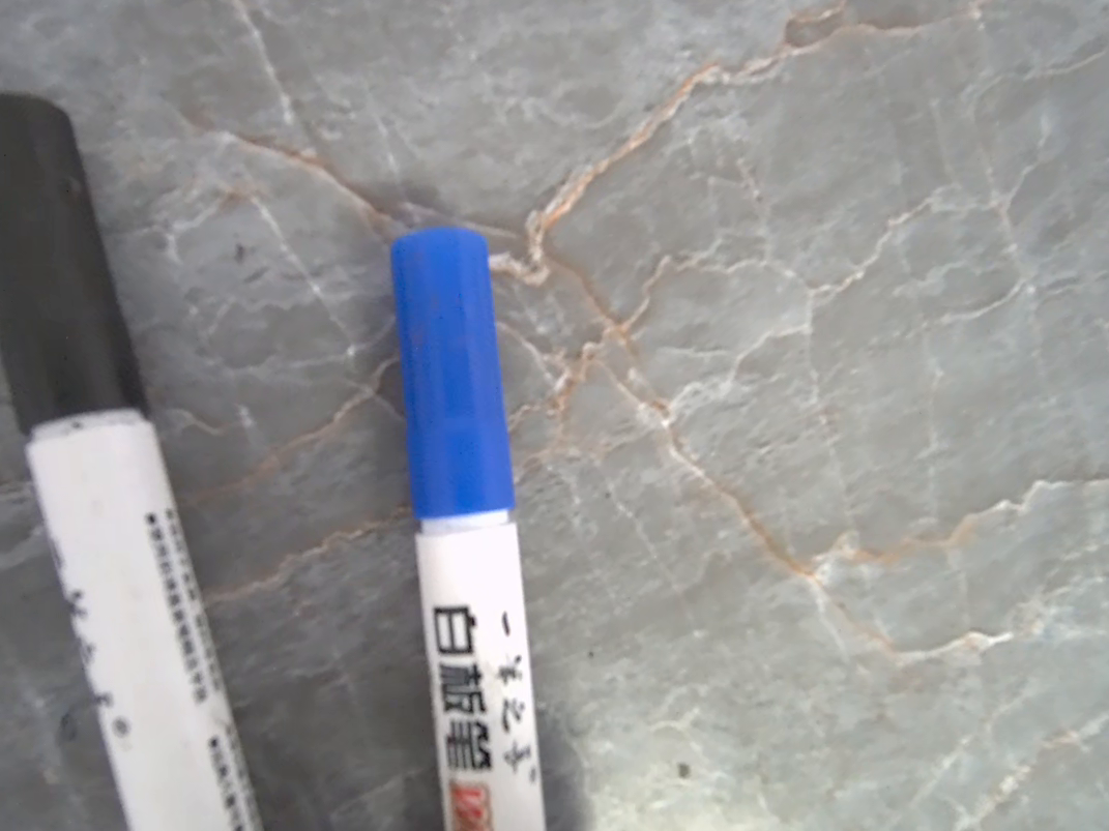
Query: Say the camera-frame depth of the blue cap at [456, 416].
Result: 8.7 cm.
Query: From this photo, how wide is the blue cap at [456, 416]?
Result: 1.2 cm.
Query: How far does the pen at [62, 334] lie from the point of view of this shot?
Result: 7.9 cm.
